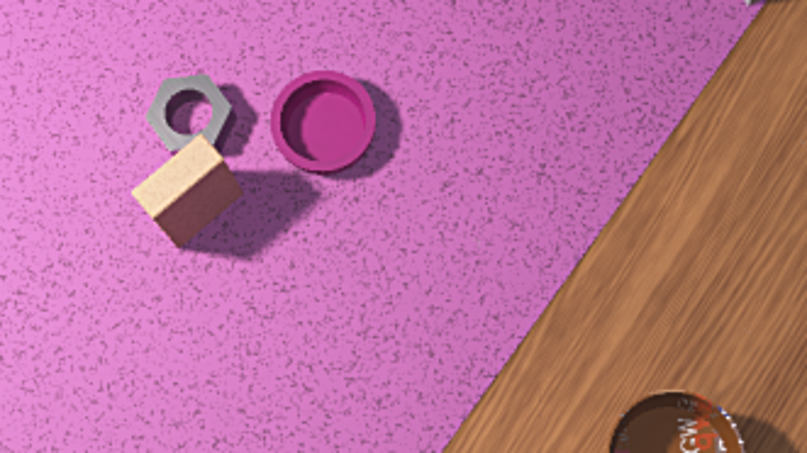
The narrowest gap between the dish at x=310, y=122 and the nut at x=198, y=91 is 2.0cm.
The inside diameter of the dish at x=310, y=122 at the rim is 4.4cm.
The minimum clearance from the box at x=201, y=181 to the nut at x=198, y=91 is 0.7cm.
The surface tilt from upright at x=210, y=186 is 1 deg.
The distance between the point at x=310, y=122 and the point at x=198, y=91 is 6.0cm.
